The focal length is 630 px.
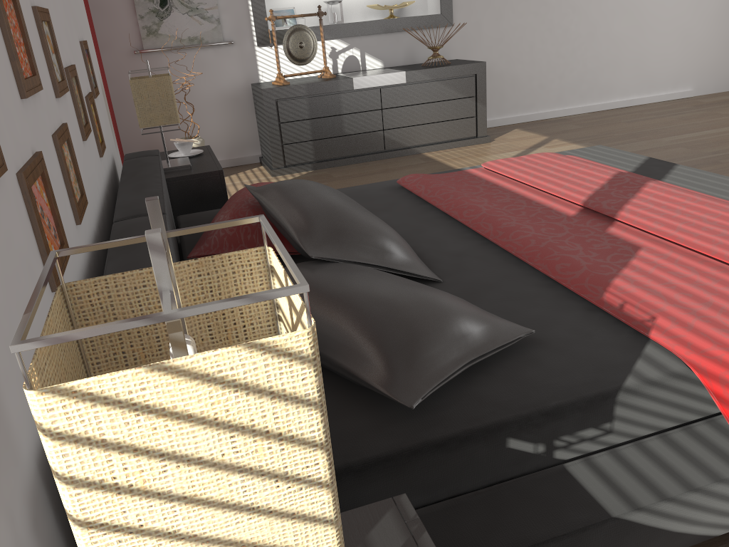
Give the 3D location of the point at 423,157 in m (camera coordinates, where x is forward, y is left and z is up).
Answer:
(4.66, -0.44, 0.85)

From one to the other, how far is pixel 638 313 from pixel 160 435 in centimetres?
129

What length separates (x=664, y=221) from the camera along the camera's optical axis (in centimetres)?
193

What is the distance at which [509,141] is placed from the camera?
4928mm

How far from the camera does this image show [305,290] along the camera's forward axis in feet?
1.33

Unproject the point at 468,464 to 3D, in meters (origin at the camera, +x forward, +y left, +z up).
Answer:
(1.16, -0.19, -0.35)

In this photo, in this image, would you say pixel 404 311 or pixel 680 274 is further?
pixel 680 274

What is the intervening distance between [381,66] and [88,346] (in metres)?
4.85

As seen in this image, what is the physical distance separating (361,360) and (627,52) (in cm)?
550

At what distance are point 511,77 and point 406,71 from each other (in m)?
1.32

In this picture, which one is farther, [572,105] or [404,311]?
[572,105]

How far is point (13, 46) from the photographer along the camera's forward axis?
109cm

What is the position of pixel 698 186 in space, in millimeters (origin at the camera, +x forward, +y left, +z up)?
(2391, -1266, 328)

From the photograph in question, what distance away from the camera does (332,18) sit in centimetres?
495

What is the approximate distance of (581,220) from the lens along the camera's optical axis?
208 cm

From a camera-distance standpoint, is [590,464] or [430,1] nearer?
[590,464]

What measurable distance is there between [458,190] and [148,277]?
2.05 metres

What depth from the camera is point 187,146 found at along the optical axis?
3231 millimetres

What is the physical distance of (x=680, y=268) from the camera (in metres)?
1.66

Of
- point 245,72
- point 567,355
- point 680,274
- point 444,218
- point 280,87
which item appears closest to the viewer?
point 567,355

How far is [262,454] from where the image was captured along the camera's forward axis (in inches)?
17.1

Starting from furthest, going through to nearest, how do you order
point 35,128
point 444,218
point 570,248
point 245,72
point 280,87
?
point 245,72
point 280,87
point 444,218
point 570,248
point 35,128

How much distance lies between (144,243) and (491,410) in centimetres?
87
